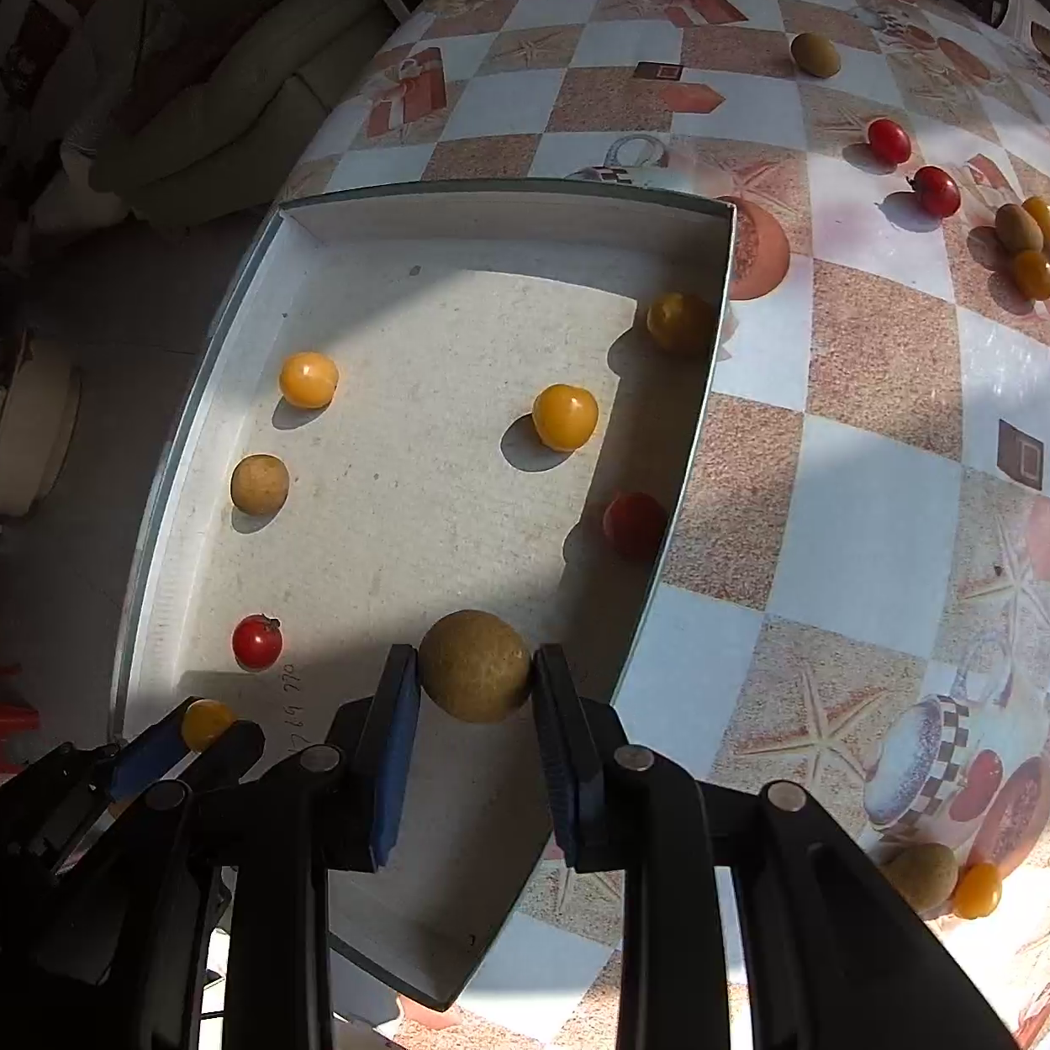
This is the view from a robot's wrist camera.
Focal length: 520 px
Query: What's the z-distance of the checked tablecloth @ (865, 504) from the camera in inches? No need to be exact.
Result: Roughly 5 in.
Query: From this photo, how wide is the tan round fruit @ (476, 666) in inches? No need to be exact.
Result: Roughly 1 in.
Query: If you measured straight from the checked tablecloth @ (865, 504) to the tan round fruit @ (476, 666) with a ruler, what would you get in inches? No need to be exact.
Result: Roughly 5 in.
